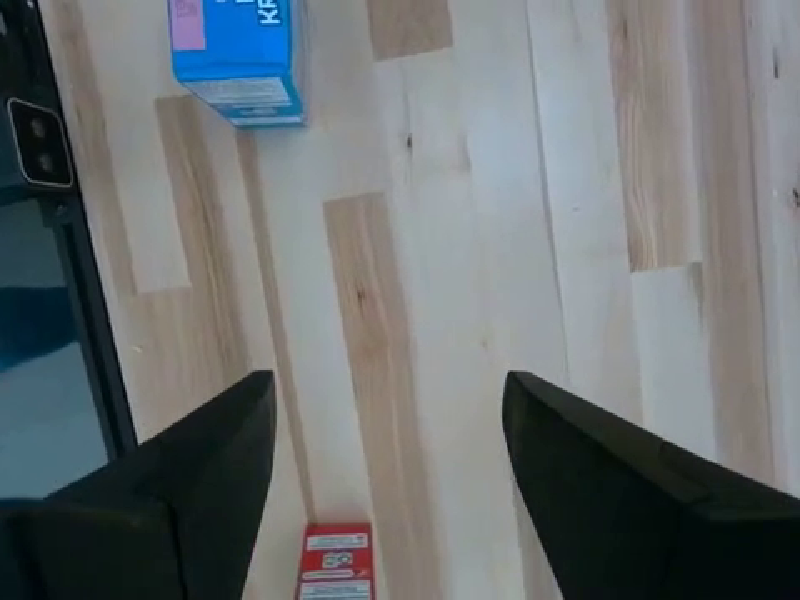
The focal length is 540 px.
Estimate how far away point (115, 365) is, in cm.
33.6
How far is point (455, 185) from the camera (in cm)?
31.9
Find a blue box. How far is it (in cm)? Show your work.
Location: (234, 35)
Edges: (174, 63), (297, 63)
Size in the image = 297 - 174 = 123 px
Physical size ≈ 4.5 cm
Depth = focal length × physical size / size in the image = 540 × 4.5 / 123 = 19.8 cm
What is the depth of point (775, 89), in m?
0.31
